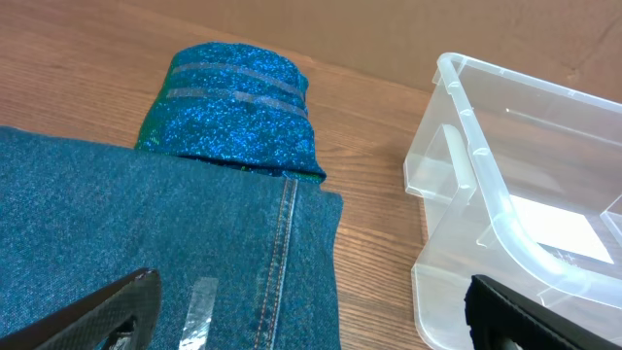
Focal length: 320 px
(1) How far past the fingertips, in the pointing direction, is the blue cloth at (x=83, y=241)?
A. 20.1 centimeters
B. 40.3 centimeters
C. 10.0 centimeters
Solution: C
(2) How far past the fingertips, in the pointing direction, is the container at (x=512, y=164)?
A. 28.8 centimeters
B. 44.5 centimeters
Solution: A
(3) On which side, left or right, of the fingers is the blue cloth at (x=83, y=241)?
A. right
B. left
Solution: B
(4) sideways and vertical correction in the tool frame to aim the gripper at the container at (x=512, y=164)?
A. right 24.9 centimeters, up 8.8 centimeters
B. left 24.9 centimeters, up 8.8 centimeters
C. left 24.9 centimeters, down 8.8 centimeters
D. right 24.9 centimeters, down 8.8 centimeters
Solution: D
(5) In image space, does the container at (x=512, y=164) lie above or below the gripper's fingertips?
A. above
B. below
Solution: A
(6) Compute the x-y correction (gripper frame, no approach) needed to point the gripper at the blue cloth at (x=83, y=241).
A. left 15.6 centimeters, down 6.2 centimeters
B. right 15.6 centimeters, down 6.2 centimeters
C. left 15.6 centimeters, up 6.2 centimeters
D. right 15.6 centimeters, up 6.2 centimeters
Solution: A
